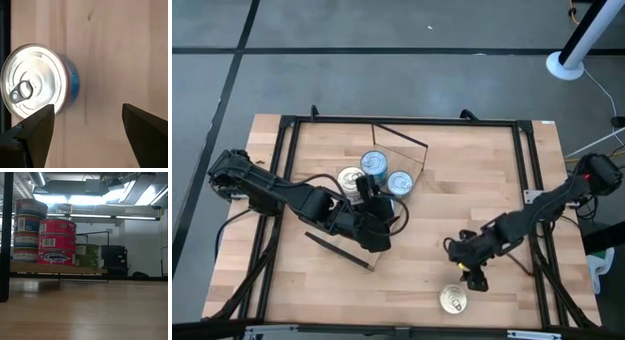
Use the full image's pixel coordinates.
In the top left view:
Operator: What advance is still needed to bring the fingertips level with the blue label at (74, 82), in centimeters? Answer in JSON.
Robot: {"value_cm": 6.0}
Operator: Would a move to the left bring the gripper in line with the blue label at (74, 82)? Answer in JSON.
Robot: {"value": true}
